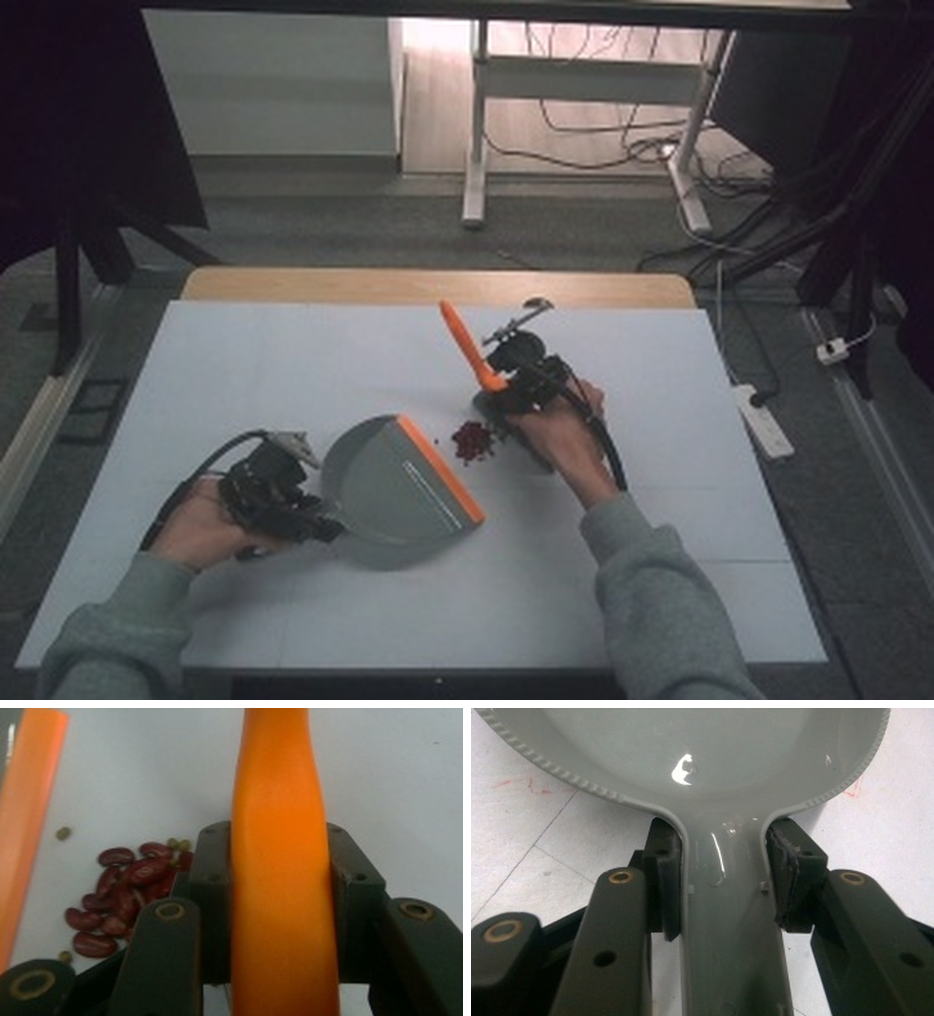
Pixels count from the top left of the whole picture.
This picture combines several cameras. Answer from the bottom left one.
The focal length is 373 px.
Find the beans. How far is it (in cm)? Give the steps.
Position in the image: (118, 900)
Endpoints: (72, 942), (163, 843)
Apparent span = sqrt((163 - 72)^2 + (942 - 843)^2) = 134 px
Real span ≈ 5.0 cm
Distance = focal length * real span / apparent span = 373 * 5.0 / 134 = 13.9 cm
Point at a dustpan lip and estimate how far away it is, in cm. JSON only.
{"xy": [16, 849], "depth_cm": 14.5}
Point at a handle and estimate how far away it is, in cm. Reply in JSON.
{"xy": [277, 838], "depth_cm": 8.6}
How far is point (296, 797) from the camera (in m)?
0.091
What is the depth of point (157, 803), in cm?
15.6
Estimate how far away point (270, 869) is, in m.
0.083
